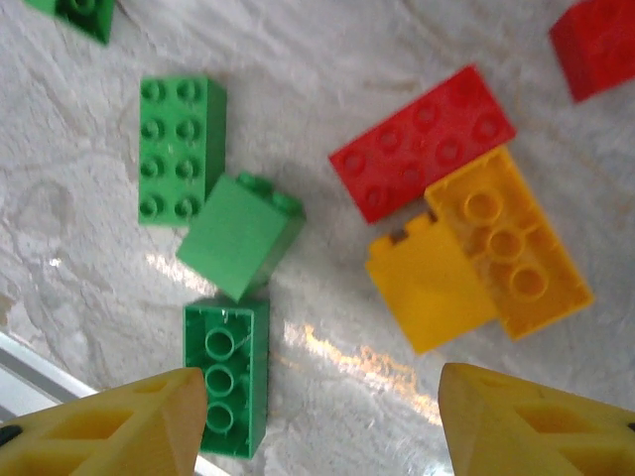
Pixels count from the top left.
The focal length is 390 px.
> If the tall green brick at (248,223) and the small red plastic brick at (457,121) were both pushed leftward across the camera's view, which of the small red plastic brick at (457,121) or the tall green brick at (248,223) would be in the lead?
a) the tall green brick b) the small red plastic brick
a
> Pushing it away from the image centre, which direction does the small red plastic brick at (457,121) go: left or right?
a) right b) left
a
